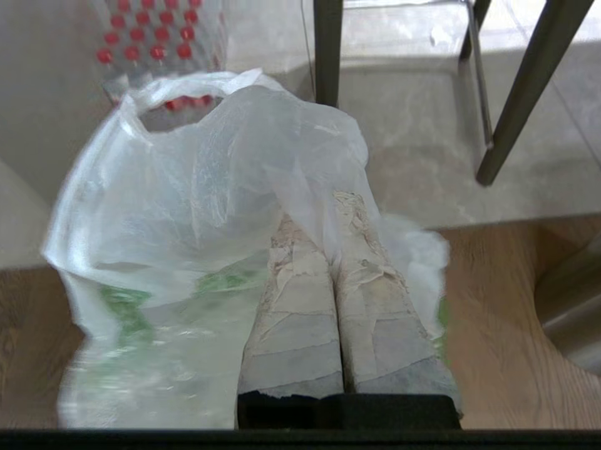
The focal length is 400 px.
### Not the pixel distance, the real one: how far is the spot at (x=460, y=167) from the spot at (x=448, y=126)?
~5.0 inches

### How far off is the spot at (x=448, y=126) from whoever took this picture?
About 39.1 inches from the camera.

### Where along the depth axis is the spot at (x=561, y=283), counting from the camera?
Roughly 27.9 inches.

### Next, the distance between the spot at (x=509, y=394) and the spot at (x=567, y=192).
Roughly 18.2 inches.

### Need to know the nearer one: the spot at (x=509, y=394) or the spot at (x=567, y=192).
The closer one is the spot at (x=509, y=394).

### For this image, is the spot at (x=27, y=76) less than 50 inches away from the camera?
yep

